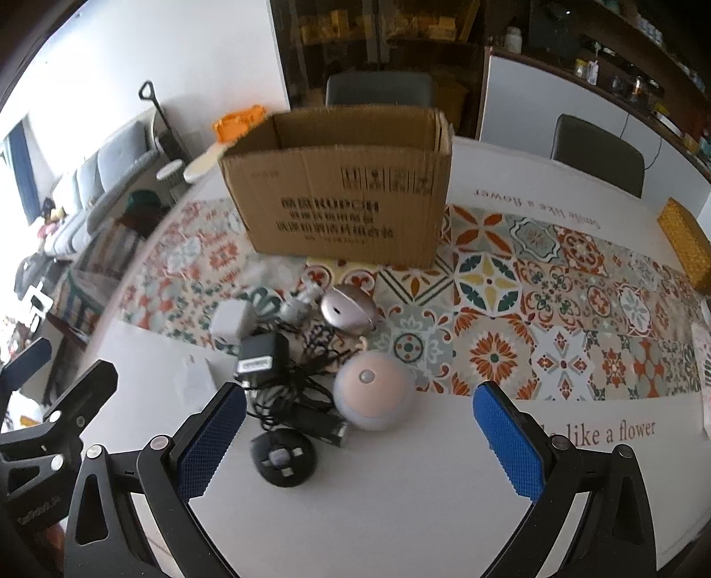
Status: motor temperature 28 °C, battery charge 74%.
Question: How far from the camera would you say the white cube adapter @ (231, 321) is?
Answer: It's 0.26 m away.

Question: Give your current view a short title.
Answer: Gadgets and a Box on a Patterned Table

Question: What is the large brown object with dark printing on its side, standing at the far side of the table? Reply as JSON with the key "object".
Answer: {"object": "cardboard box"}

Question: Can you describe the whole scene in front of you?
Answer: I'm looking down at a white table covered by a cloth with a band of colourful patterned tiles, where a cardboard box stands behind a cluster of small gadgets and tangled black cables. My gripper fingers with blue pads show at the lower edge of the view. Behind the table are dark chairs, a sofa on the left, and a counter and shelves at the back.

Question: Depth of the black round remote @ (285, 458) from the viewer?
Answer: Roughly 0.19 m.

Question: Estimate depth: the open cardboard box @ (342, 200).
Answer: Estimated at 0.25 m.

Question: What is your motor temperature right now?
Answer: 28 °C

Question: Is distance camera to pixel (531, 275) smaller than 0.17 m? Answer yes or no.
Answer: No

